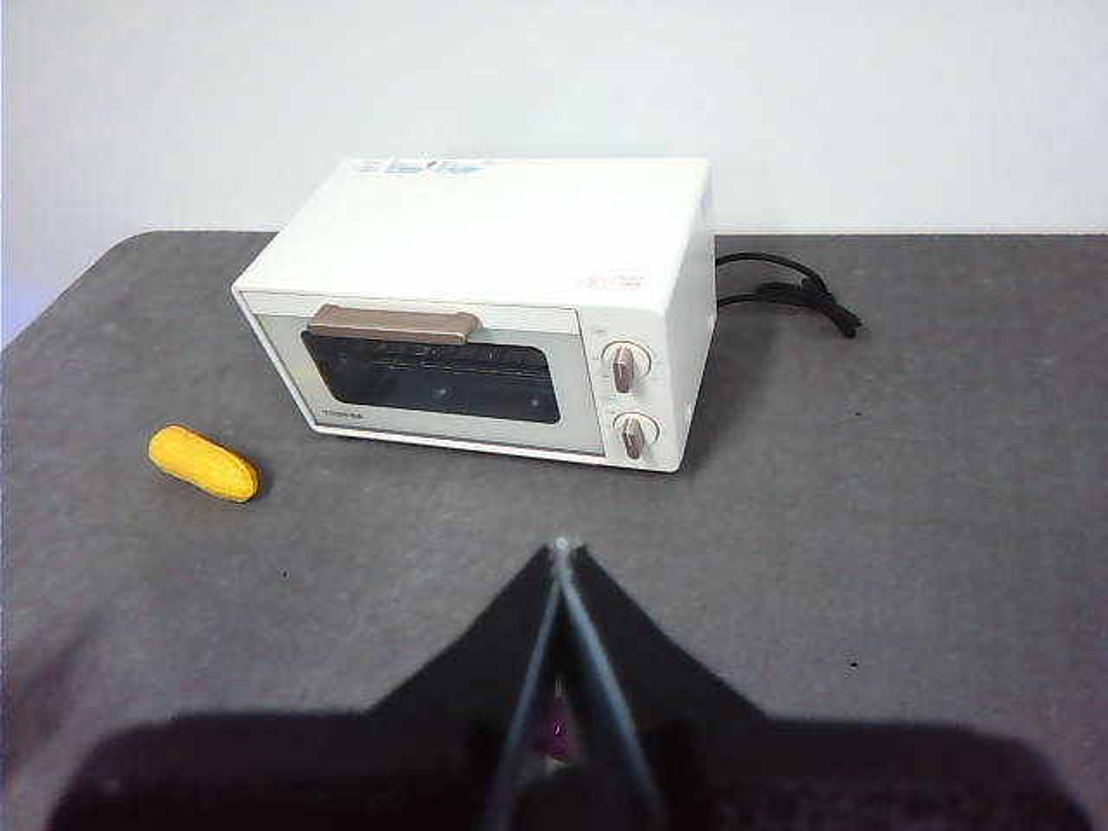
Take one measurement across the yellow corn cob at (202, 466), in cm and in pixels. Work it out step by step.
Real span ≈ 4.3 cm
Opposite edges: (194, 486), (214, 443)
Span in pixels = √((214 − 194)² + (486 − 443)²) = 47 px
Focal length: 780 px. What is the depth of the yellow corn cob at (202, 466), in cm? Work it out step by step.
Distance = focal length × real span / span in pixels = 780 × 4.3 / 47 = 71.4 cm
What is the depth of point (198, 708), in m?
0.603
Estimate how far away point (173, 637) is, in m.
0.651
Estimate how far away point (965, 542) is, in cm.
60.4
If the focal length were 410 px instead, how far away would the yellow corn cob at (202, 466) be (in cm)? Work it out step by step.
Distance = focal length × real span / span in pixels = 410 × 4.3 / 47 = 37.5 cm
